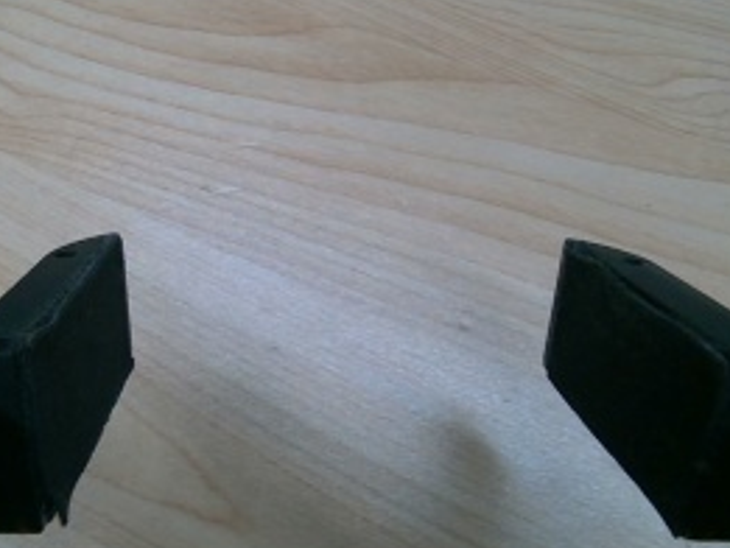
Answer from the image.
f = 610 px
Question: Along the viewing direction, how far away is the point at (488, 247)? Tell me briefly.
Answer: Around 15.0 centimeters.

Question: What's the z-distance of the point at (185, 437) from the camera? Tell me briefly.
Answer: Depth: 12.0 centimeters.

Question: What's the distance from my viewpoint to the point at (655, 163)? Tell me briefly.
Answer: Maybe 16.9 centimeters.

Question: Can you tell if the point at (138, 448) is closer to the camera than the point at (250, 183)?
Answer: Yes.

